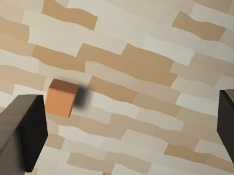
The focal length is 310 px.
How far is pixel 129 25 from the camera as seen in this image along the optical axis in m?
0.276

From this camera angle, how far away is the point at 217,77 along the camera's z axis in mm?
294

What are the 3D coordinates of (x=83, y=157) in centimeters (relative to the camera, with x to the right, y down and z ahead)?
(-3.4, 7.1, 32.9)

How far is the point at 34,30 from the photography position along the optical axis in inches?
10.97

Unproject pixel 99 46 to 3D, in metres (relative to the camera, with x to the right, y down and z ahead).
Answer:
(-0.016, -0.037, 0.284)

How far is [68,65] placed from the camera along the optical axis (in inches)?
11.45

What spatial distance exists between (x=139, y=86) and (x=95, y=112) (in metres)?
0.051

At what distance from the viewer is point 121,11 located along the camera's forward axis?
27.1 cm

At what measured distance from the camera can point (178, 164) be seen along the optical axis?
0.332 metres

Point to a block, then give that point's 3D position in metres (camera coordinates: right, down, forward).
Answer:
[60,97], at (-0.049, 0.009, 0.277)

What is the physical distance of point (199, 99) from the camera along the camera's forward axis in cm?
30.3

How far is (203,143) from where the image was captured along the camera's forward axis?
1.057 ft

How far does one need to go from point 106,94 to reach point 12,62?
9.1 cm
